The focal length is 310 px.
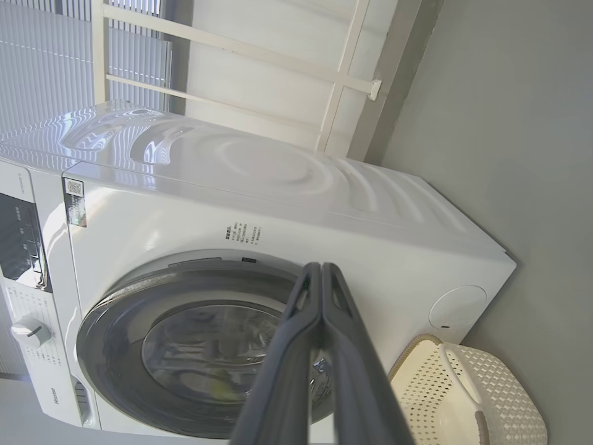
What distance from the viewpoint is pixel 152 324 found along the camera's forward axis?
1.560 ft

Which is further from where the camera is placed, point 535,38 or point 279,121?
point 279,121

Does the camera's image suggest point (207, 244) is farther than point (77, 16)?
No

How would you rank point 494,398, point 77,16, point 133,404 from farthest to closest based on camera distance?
point 77,16 > point 133,404 > point 494,398

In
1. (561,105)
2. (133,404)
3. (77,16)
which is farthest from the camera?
(77,16)

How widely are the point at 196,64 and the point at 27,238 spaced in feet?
3.022

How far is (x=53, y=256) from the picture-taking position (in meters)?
0.431

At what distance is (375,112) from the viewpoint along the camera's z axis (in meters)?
1.095

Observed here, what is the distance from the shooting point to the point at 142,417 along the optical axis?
56.8 cm

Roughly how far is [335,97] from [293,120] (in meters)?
0.184

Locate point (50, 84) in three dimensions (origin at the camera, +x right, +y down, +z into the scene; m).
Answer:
(-1.011, -0.569, 1.247)

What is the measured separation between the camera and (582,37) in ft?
1.473

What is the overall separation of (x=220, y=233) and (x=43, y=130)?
1.079 ft

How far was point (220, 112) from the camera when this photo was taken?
1.204 m

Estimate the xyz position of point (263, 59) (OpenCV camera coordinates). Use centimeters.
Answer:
(-11.5, -58.4, 108.0)

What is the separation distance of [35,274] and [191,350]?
0.265 m

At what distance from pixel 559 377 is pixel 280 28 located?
47.87 inches

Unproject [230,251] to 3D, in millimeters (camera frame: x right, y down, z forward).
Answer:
(-92, 42, 434)

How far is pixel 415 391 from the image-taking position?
1.952 ft

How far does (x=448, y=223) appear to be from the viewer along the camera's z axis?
541 millimetres

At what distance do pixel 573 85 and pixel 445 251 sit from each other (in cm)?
35.5

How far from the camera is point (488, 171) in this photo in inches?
24.30

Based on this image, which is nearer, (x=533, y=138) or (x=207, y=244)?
(x=207, y=244)
